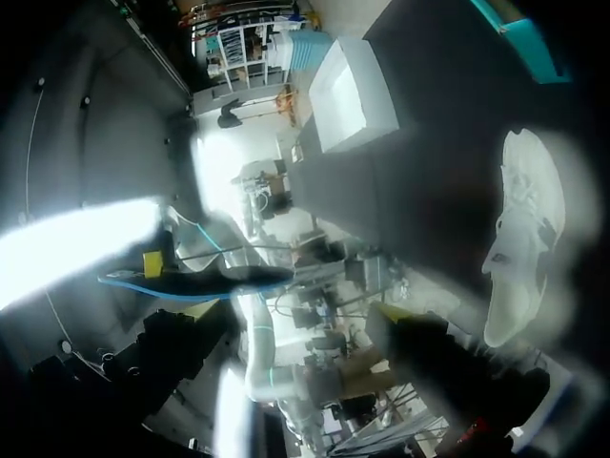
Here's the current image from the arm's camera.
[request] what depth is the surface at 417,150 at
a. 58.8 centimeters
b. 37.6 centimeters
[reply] b. 37.6 centimeters
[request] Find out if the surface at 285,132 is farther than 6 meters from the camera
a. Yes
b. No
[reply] b. No
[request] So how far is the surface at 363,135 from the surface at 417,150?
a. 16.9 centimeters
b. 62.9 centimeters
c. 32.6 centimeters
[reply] a. 16.9 centimeters
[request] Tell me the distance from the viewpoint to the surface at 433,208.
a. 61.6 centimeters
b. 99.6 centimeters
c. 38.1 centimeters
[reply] c. 38.1 centimeters
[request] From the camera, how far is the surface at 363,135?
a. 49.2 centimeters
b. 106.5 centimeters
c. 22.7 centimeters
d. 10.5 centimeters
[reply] a. 49.2 centimeters
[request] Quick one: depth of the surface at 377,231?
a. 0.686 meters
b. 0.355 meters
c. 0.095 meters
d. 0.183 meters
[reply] a. 0.686 meters
